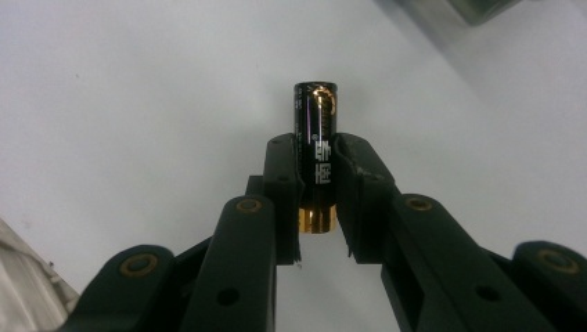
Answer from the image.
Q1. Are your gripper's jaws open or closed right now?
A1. They are closed around an object.

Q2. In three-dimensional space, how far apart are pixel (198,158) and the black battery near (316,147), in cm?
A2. 5.6

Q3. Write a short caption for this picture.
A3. Robot gripper with a battery

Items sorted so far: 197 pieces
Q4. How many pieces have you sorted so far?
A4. I have sorted 197 pieces so far.

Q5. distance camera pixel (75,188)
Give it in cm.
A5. 12.3

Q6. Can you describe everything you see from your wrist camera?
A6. I see a black and gold cylindrical battery between two dark gripper fingers, above a plain white surface. Part of a dark greenish object shows at the top right, and something pale and streaky is at the lower left edge.

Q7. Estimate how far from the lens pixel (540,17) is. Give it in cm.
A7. 11.1

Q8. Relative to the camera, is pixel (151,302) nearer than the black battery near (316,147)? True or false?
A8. true

